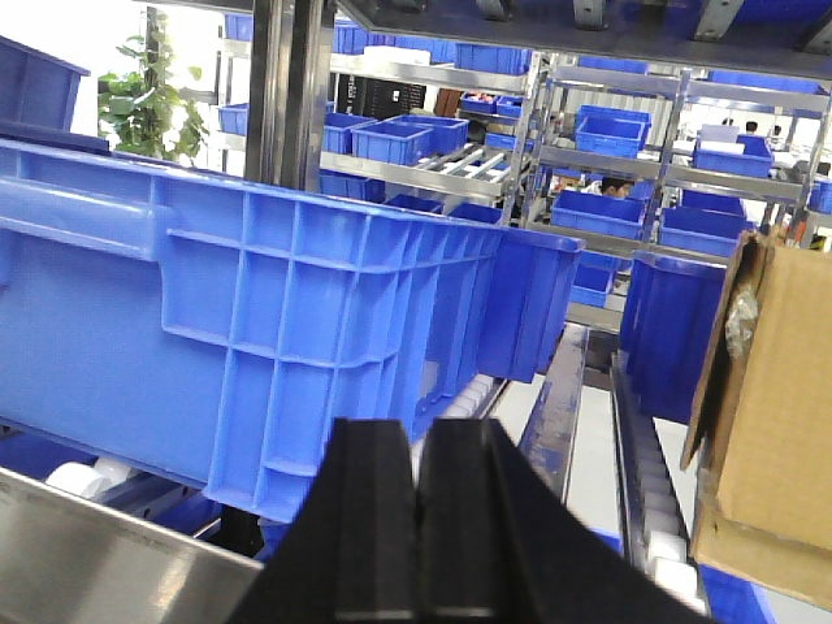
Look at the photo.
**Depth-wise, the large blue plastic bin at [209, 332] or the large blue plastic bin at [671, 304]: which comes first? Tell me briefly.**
It looks like the large blue plastic bin at [209, 332] is nearer.

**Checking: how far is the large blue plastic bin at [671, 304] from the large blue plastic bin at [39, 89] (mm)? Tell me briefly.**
1194 millimetres or so.

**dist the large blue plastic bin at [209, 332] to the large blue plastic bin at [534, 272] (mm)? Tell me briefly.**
Straight line: 447 millimetres.

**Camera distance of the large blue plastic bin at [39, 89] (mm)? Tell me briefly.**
1230 millimetres, roughly.

